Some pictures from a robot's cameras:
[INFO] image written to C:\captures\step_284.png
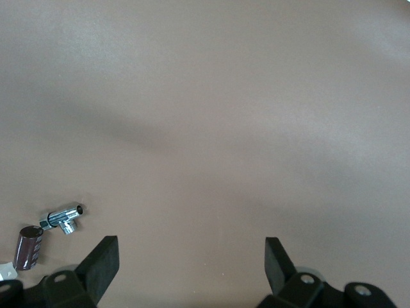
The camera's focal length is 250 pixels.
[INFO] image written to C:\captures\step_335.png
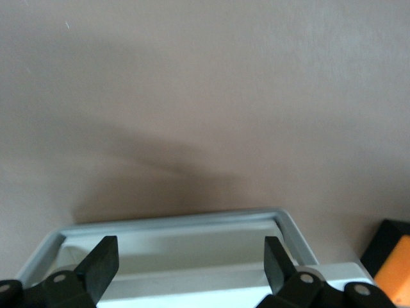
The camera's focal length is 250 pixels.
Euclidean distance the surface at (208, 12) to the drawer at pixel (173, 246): 250 millimeters
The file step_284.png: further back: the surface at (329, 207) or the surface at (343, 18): the surface at (329, 207)
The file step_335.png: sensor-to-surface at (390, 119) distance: 262 millimeters
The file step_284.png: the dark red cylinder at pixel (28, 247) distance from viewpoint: 367 millimeters
